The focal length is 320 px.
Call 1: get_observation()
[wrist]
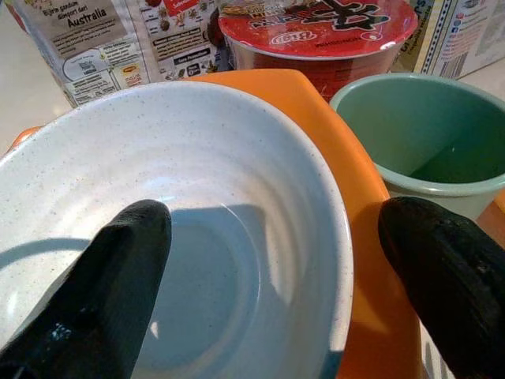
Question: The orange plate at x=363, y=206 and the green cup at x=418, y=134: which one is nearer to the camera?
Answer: orange plate

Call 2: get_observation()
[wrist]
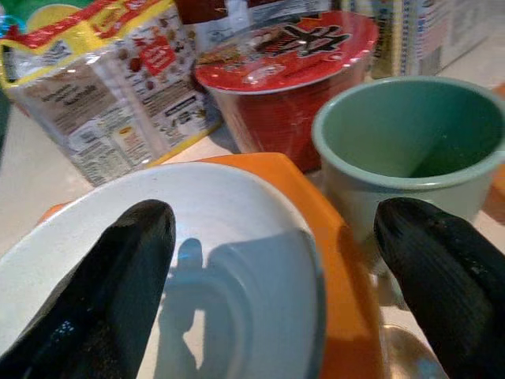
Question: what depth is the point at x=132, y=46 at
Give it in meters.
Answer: 0.249

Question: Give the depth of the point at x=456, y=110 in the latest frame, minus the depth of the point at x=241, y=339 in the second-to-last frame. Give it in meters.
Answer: 0.034

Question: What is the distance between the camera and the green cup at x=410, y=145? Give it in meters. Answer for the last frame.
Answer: 0.186

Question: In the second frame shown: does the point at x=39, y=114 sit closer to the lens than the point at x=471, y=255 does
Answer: no

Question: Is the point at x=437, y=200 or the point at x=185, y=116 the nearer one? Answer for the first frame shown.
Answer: point at x=437, y=200

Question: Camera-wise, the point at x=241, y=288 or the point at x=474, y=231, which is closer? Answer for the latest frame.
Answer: point at x=474, y=231

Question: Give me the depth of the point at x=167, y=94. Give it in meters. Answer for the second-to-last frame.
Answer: 0.147

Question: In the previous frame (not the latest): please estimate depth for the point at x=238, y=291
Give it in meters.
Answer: 0.139

